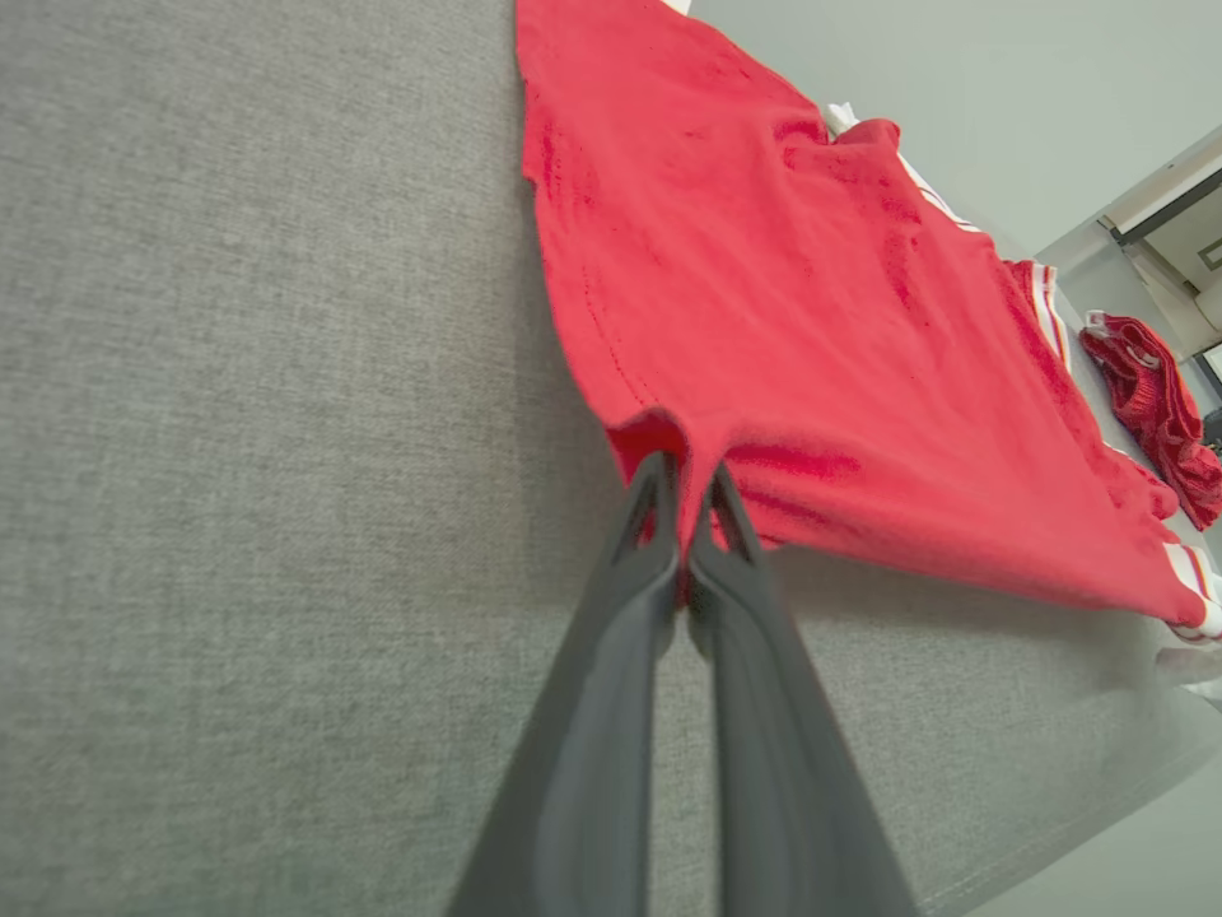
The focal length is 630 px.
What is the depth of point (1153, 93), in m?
0.83
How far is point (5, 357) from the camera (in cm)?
10.9
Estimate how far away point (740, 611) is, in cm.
7.7
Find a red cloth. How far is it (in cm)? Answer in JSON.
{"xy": [1152, 403], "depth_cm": 47.0}
